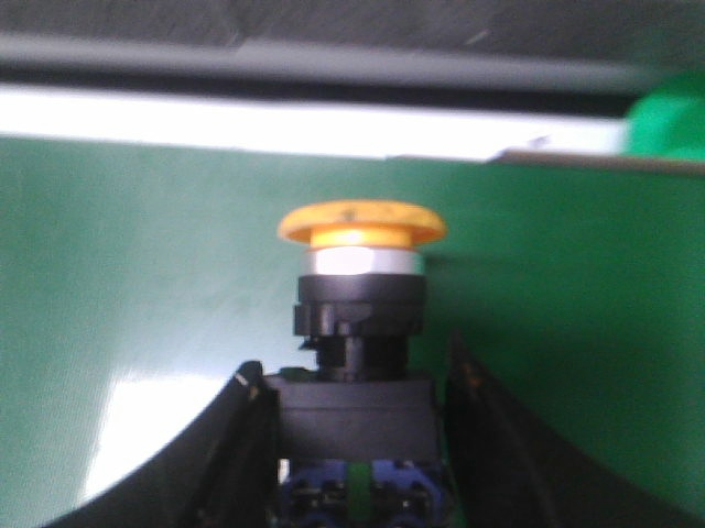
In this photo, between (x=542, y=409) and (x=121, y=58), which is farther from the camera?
(x=121, y=58)

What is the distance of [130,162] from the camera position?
193 millimetres

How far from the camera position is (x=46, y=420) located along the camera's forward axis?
0.582 ft

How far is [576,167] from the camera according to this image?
0.600ft

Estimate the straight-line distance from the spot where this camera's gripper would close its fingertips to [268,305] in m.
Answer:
0.072

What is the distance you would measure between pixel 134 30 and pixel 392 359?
0.182 m

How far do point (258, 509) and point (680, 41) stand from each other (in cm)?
20.8

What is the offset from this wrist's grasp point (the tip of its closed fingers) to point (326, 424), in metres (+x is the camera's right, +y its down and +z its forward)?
(-0.007, -0.001, -0.020)

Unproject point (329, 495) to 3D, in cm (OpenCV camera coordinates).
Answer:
(-0.3, 4.2, 9.5)

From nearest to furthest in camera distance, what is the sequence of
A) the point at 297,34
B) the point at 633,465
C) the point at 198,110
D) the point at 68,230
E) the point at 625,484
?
the point at 625,484
the point at 633,465
the point at 68,230
the point at 297,34
the point at 198,110

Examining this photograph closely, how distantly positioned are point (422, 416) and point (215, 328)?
0.105 meters

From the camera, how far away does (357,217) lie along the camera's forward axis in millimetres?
107

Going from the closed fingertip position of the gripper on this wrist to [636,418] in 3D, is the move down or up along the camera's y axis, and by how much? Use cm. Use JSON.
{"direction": "down", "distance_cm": 1.9}

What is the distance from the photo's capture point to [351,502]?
95 mm

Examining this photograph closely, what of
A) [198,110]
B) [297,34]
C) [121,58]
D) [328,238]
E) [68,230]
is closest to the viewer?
[328,238]

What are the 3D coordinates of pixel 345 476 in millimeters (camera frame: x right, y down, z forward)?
(-1, 40, 96)

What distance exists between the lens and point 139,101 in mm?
262

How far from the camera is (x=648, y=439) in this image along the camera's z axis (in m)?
0.165

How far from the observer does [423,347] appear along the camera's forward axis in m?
0.174

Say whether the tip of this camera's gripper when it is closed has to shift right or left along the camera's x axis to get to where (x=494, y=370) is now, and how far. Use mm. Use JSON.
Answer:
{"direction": "right", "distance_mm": 43}

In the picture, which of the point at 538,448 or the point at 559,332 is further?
the point at 559,332

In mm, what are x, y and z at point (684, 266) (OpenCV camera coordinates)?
(107, 5, 174)

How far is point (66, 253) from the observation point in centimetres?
18.9

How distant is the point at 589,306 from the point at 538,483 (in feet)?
0.386

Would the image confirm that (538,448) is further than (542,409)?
No

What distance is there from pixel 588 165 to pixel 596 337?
57mm

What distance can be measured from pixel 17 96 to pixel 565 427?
279 millimetres
